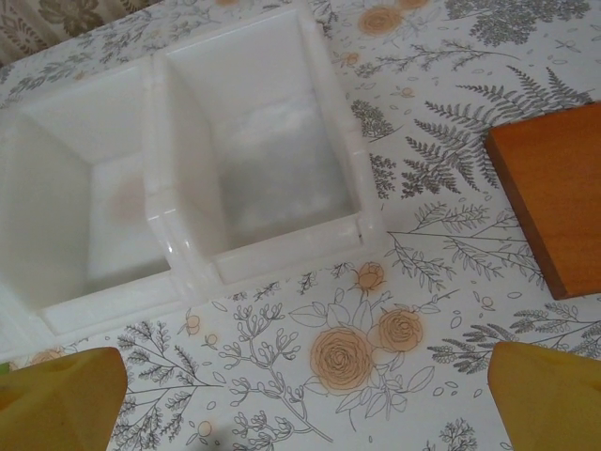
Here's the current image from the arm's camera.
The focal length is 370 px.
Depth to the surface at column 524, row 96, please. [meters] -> It's about 0.280 m away.
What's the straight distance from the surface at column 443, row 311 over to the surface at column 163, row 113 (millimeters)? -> ~222 mm
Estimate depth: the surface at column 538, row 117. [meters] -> Looks like 0.250 m.
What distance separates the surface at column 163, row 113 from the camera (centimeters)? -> The camera is 24.2 cm from the surface at column 163, row 113.
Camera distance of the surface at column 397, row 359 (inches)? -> 8.8 in or so.
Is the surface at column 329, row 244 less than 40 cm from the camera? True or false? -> True
